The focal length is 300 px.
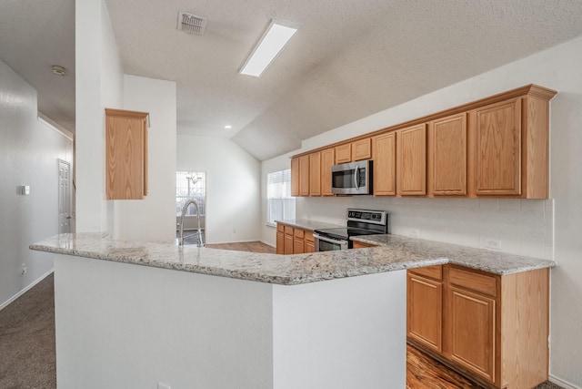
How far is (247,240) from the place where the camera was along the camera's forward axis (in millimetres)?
8547

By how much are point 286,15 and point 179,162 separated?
233 inches

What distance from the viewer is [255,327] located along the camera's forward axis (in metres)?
1.24

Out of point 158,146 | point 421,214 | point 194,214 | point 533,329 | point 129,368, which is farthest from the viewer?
point 194,214

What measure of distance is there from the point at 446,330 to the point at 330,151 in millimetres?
2871

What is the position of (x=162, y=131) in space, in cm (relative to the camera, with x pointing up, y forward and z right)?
(86, 412, -175)

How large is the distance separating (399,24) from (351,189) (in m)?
1.96

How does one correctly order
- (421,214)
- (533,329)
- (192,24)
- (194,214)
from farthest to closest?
(194,214) → (421,214) → (192,24) → (533,329)

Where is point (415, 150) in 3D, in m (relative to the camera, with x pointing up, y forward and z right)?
(0.44, 3.04, 1.25)

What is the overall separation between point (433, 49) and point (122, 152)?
2836 millimetres

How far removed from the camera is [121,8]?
2.59 meters

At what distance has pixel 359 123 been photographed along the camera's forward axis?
4.40 m

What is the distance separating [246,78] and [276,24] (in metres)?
1.57

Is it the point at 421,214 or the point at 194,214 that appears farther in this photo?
the point at 194,214

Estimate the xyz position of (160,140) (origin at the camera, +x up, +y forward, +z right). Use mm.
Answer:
(730, 4109, -1776)

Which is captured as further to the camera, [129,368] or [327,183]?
[327,183]

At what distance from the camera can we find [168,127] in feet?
13.6

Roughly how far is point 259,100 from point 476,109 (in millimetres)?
3487

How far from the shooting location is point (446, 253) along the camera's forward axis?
2.50m

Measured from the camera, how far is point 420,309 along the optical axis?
2.64 metres

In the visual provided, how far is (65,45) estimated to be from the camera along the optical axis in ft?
10.6

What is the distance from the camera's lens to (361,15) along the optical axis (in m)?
2.61

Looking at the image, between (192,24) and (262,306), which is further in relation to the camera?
(192,24)
